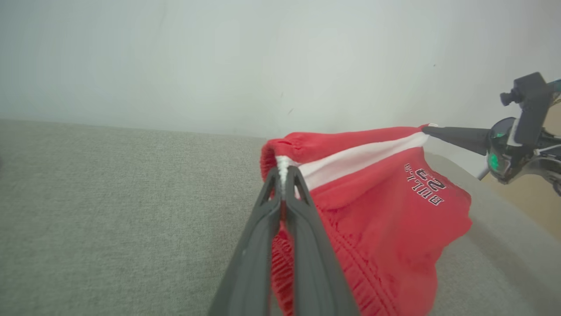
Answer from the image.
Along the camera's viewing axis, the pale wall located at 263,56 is 0.426 m out.
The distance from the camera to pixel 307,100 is 0.517 m.
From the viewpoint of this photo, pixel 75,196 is 0.169 m away.
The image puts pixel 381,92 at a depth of 0.575 m.
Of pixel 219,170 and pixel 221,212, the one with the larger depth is pixel 219,170.
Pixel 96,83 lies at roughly 0.356 m from the camera.
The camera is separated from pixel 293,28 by 0.413 m.
